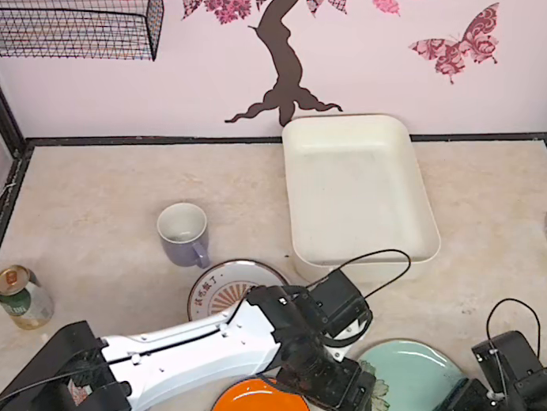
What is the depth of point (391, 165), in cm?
119.6
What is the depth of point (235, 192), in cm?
114.2
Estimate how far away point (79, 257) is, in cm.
105.0
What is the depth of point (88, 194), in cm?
115.3
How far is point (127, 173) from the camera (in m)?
1.176
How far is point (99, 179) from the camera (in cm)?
117.4
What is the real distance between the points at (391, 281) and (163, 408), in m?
0.404
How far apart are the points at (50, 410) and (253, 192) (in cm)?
70.7
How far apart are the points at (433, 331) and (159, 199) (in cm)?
56.9
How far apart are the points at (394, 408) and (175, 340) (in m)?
0.491
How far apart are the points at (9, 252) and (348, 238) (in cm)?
62.5
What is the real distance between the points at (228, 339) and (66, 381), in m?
0.151
